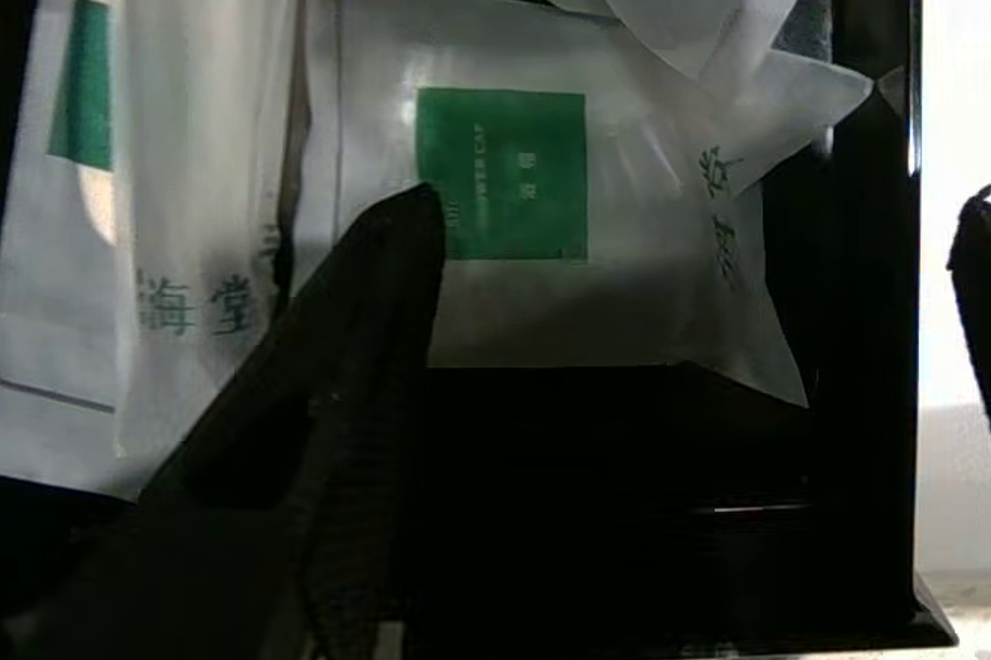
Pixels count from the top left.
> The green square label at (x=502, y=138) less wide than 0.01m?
Nope
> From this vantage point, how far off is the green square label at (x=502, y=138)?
Estimated at 0.17m.
